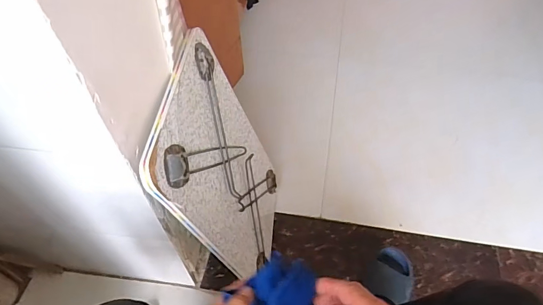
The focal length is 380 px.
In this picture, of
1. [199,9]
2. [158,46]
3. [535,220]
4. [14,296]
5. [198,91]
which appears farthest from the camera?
[535,220]

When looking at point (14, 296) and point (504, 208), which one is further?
point (504, 208)

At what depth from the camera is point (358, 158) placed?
1.316 metres

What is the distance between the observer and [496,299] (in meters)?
0.539

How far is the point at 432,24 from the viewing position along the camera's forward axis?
5.901 ft

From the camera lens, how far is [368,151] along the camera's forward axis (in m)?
1.328

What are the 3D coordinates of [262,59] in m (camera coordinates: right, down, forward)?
(-0.048, -0.510, 2.087)

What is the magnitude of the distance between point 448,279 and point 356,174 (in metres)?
0.432

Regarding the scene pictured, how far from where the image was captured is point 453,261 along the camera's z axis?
3.398ft

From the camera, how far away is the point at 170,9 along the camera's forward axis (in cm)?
64.6

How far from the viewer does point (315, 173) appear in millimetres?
1239

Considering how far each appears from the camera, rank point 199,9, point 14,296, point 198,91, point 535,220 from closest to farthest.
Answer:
point 198,91 < point 199,9 < point 14,296 < point 535,220

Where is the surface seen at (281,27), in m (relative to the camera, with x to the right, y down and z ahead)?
(0.056, -0.671, 2.050)

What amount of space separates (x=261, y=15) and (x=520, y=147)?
147.1 cm

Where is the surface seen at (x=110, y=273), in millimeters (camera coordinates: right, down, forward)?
(-450, 338, 1065)

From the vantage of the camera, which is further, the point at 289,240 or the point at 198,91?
the point at 289,240

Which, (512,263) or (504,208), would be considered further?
(504,208)

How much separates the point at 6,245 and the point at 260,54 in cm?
149.2

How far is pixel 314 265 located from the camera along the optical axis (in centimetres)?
106.7

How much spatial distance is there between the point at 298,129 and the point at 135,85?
0.844 metres

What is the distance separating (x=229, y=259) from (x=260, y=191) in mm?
293

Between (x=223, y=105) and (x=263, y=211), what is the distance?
1.084ft

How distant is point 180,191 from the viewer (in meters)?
0.648
